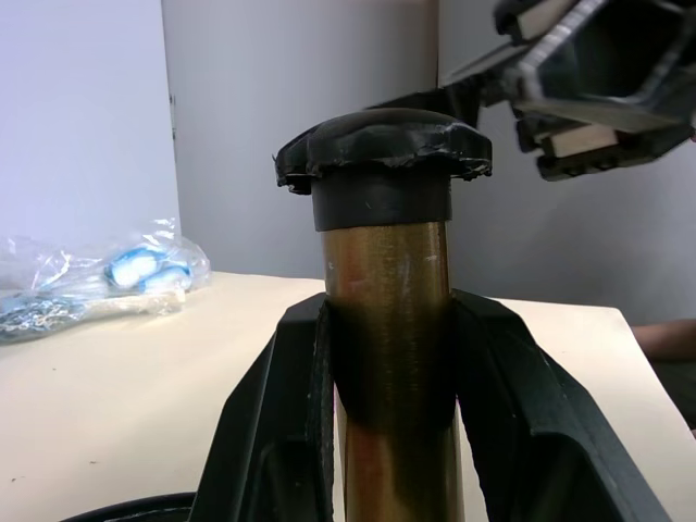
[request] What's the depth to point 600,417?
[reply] Somewhere near 6.1 cm.
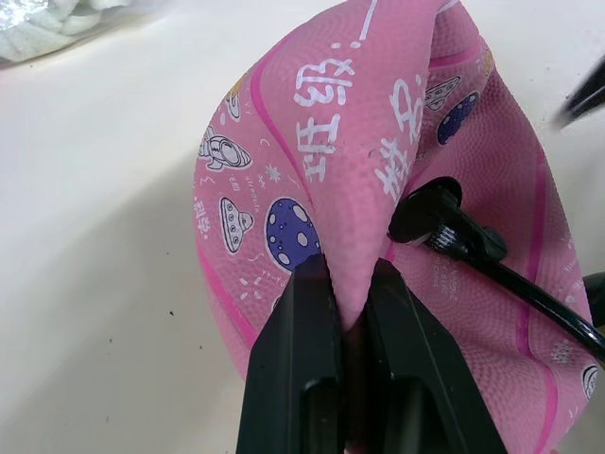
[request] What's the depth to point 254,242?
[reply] Somewhere near 12.2 cm.
